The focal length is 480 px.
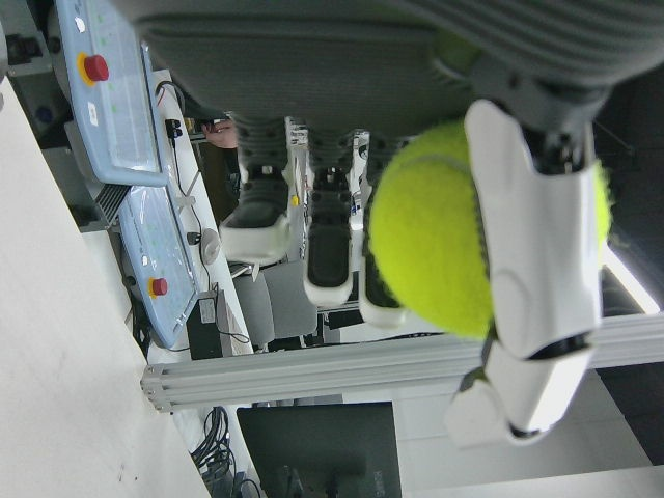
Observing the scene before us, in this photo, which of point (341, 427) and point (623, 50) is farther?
point (341, 427)

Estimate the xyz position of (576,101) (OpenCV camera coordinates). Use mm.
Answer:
(35, -21, 68)

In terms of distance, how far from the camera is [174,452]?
0.689 m

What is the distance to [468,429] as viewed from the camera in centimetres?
10.4

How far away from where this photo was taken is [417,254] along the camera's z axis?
107 millimetres

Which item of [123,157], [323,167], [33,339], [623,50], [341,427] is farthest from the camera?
[341,427]

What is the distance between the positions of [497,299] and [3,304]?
17.07 inches

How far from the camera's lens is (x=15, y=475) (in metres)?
0.384

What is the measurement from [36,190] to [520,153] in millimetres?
490

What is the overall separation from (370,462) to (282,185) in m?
1.014

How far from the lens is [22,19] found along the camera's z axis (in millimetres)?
511

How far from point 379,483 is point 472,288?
112.2 cm

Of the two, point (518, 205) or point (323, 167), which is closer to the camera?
point (518, 205)

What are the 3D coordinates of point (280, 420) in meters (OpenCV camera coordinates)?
(-0.110, 0.359, 0.991)

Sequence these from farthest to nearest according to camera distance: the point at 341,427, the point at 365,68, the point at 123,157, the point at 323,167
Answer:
1. the point at 341,427
2. the point at 123,157
3. the point at 323,167
4. the point at 365,68

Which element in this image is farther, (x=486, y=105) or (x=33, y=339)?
(x=33, y=339)

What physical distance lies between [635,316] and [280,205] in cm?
56.7

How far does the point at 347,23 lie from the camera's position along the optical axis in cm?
7.7

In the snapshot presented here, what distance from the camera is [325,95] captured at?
0.094m

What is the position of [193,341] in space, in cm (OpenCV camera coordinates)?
(-29.5, 20.0, 100.9)

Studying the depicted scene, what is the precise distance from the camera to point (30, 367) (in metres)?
0.417

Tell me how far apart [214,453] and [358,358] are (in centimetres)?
48.9

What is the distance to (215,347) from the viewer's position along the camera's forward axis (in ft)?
3.333
